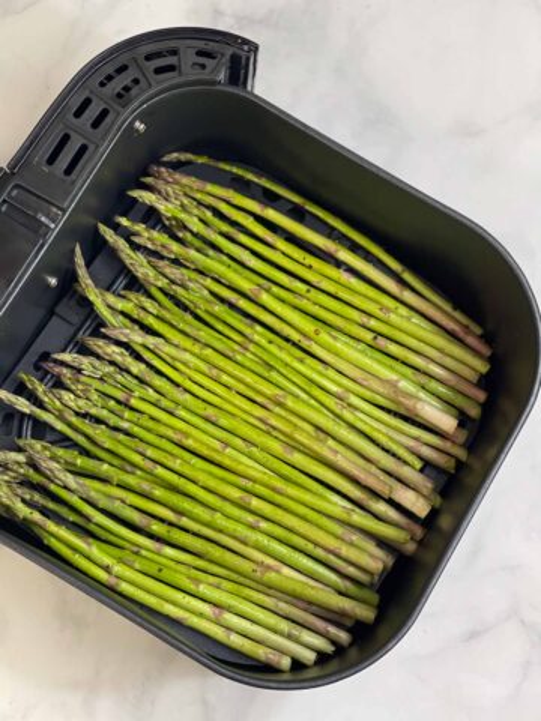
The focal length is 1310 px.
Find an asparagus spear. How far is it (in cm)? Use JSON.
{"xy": [326, 284], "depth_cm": 61.1}
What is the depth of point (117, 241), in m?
0.620
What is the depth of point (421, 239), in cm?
61.7
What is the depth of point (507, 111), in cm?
67.2
